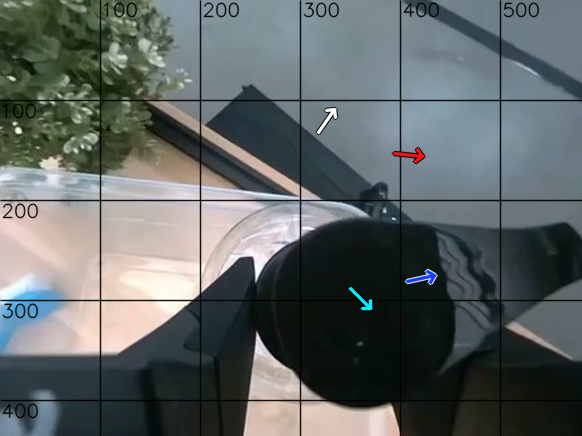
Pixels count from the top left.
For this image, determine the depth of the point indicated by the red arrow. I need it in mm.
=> around 1427 millimetres
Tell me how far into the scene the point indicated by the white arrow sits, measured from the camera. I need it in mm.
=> around 1433 millimetres
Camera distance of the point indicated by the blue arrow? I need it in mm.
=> around 64 millimetres
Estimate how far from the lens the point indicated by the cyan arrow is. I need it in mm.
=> around 63 millimetres
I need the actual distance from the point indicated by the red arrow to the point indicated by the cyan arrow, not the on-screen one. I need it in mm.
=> around 1457 millimetres
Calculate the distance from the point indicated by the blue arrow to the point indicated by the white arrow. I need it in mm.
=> around 1433 millimetres
